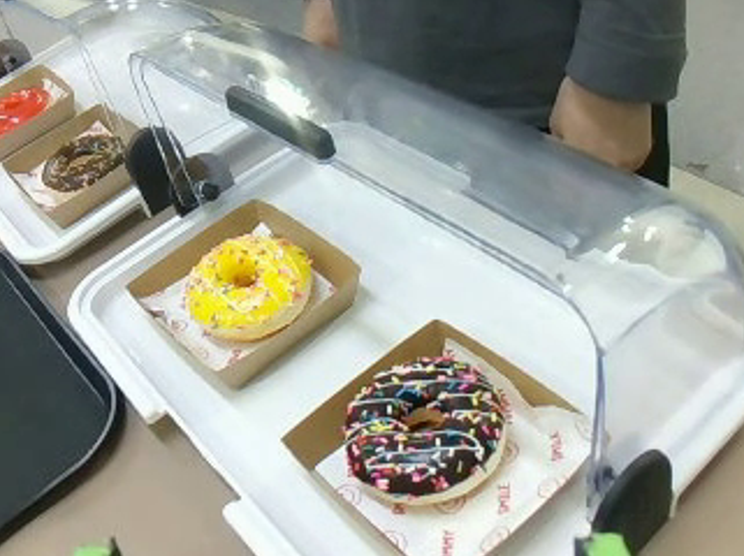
<question>With left and right reversed by mistake, which of the yellow donut at (251, 283) or the chocolate donut at (425, 427) would be picked as 'the one on the left'? Return JSON.</question>
<answer>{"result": "the chocolate donut"}</answer>
<question>Listing them right to left as the camera sees them, which should I name first, the yellow donut at (251, 283) or the chocolate donut at (425, 427)? Return JSON.</question>
<answer>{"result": "the chocolate donut"}</answer>
